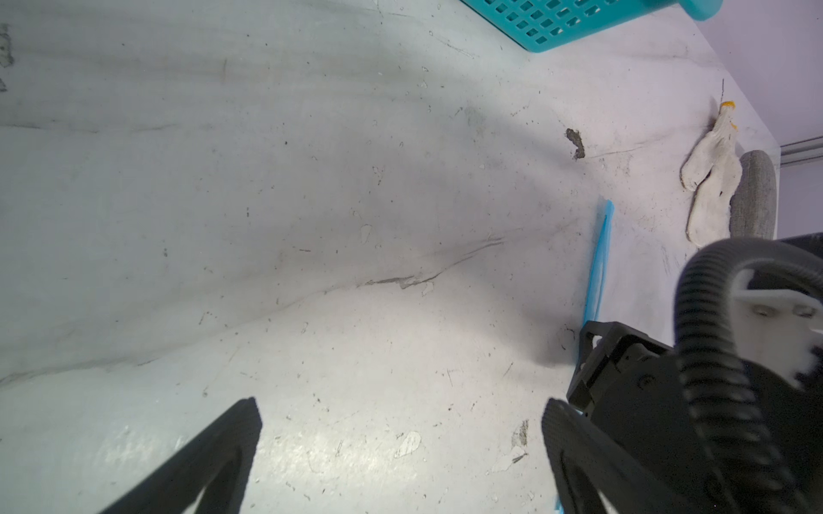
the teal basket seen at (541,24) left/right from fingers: Right by 104 mm.
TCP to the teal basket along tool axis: 199 mm.
